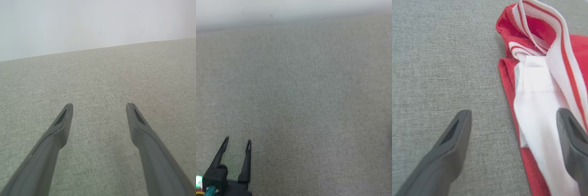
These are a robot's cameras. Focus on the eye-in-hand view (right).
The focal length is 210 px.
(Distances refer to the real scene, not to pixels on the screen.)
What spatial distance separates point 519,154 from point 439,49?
10.3cm

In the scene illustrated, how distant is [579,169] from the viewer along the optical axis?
75 mm

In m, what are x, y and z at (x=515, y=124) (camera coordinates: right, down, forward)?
(0.017, 0.017, 0.135)

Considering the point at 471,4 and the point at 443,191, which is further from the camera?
the point at 471,4

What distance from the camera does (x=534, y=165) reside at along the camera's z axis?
117 mm

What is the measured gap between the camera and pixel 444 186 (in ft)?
0.26

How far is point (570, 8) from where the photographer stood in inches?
11.97

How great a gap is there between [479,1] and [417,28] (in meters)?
0.09

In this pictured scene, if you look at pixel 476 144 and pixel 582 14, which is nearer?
pixel 476 144

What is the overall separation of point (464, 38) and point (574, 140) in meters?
0.14

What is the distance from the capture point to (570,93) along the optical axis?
0.12m

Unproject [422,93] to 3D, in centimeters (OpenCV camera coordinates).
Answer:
(-4.2, -0.3, 14.4)

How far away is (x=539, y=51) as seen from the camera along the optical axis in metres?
0.16

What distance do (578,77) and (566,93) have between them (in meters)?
0.01

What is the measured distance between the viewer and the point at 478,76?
161mm

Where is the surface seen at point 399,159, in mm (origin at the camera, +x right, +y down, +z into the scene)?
(-45, 31, 115)

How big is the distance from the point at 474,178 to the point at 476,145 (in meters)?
0.02

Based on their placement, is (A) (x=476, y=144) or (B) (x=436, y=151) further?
(A) (x=476, y=144)

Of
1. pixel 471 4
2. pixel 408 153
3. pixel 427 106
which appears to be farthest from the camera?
pixel 471 4

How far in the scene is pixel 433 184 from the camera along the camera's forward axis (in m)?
0.07

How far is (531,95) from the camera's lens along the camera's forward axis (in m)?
0.13

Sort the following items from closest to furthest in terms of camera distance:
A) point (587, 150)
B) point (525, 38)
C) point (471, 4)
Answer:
point (587, 150) → point (525, 38) → point (471, 4)

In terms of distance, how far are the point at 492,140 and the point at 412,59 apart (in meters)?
0.09
